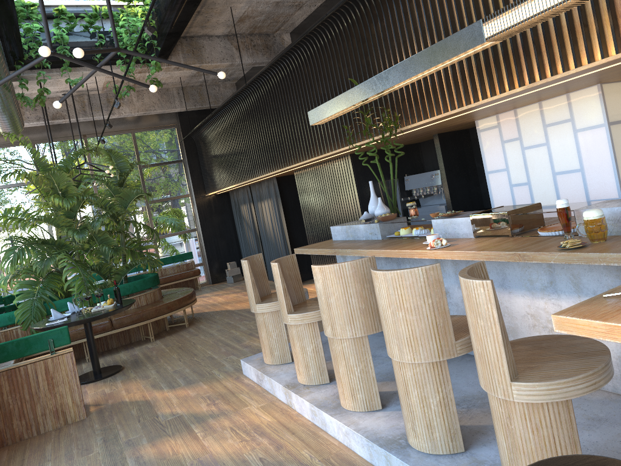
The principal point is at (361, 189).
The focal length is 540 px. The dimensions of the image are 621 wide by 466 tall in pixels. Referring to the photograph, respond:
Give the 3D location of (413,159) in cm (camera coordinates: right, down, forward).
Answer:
(77, -44, 796)

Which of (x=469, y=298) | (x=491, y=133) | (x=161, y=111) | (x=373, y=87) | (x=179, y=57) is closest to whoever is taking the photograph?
(x=469, y=298)

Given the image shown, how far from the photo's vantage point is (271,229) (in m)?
10.5

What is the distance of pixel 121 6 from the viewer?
8326mm

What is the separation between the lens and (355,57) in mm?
5921

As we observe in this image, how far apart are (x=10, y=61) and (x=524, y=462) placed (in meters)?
7.66

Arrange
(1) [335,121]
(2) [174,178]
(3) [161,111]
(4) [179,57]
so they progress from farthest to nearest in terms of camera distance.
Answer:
(2) [174,178]
(3) [161,111]
(4) [179,57]
(1) [335,121]

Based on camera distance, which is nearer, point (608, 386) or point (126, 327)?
point (608, 386)

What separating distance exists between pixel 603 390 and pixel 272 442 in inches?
83.5

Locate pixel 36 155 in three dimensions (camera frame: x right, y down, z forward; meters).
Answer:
(-4.82, -0.51, 7.96)

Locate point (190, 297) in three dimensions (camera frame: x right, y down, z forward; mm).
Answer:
(-2590, 1622, 8157)

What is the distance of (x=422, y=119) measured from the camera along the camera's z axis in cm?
517

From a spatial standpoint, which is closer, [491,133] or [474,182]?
[491,133]

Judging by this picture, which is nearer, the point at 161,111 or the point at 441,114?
the point at 441,114

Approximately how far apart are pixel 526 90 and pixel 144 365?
5221 mm

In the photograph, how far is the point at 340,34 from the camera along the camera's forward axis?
20.0 ft

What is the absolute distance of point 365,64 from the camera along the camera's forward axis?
18.9 ft

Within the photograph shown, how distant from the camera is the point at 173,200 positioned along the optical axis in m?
12.4

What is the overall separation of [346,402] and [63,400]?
9.45 feet

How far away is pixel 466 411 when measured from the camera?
317cm

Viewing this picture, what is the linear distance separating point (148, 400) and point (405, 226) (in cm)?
290

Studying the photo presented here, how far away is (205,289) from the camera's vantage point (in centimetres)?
1175

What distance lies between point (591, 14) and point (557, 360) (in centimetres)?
233
